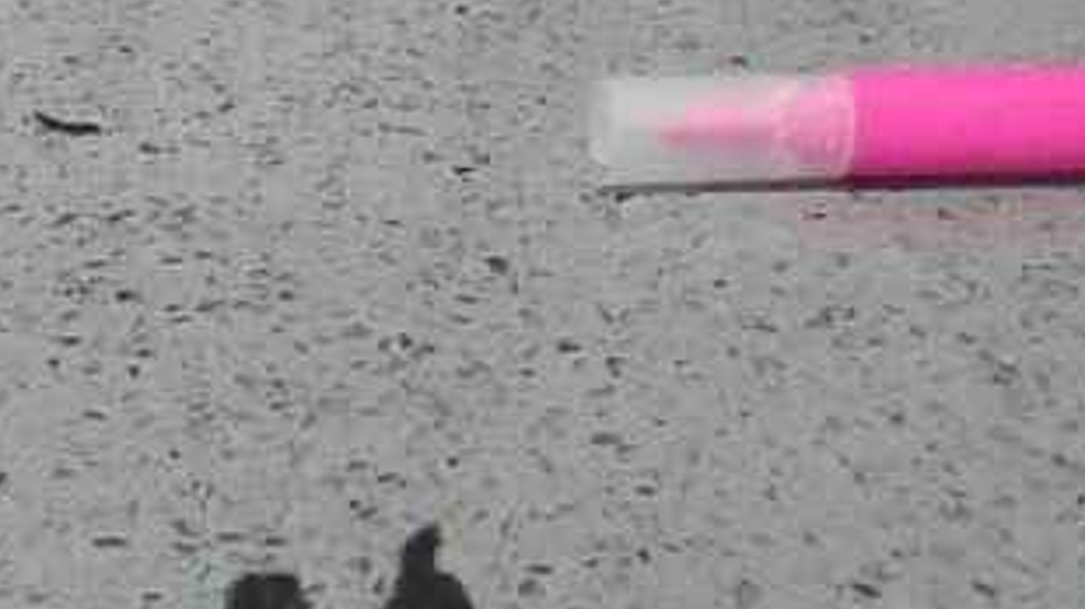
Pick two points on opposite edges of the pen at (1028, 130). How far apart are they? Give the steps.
Physical span ≈ 1.5 cm
Edge pixels: (1027, 68), (1030, 176)
Span in pixels = √((1030 − 1027)² + (176 − 68)²) = 108 px
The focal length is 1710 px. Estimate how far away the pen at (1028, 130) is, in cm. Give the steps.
Depth = focal length × physical span / span in pixels = 1710 × 1.5 / 108 = 23.8 cm
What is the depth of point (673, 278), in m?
0.223
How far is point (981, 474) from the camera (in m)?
0.195
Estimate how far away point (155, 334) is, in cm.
20.7
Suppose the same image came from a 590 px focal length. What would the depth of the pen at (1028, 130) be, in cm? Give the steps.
Depth = focal length × physical span / span in pixels = 590 × 1.5 / 108 = 8.2 cm
